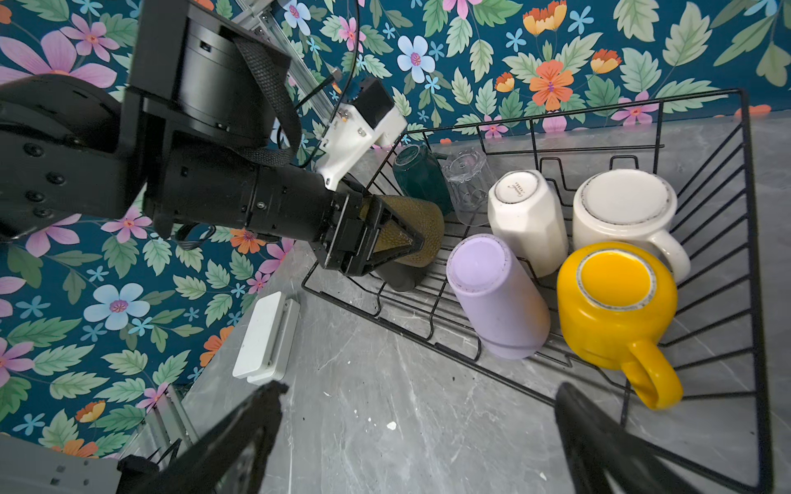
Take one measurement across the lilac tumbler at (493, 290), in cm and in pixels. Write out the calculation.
Real size ≈ 14.2 cm
Edge pixels: (462, 240), (533, 353)
Apparent size = √((533 − 462)² + (353 − 240)²) = 133 px
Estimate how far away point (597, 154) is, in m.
0.449
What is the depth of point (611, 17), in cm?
38.6
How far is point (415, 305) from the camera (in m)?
0.441
